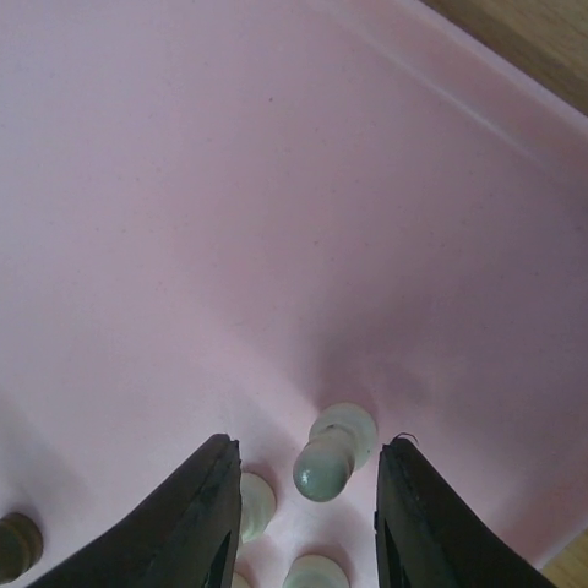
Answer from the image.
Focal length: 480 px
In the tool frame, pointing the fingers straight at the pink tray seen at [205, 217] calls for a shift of 1.1 inches left and 1.4 inches up.
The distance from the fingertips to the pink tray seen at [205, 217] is 2.6 inches.
